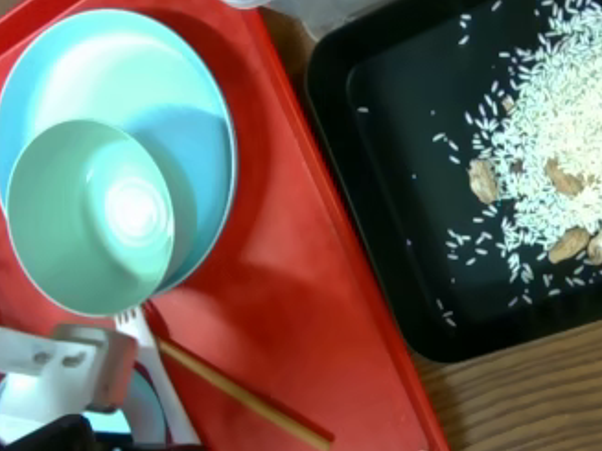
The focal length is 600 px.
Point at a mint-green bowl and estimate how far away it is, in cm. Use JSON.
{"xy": [91, 225], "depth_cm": 40.4}
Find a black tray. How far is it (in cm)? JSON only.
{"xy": [391, 69], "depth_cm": 34.5}
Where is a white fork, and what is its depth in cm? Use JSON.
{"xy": [164, 387], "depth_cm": 40.4}
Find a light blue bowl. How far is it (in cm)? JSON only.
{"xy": [107, 70], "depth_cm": 38.9}
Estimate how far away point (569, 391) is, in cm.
34.2
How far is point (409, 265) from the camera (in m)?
0.352
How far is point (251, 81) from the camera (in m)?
0.370
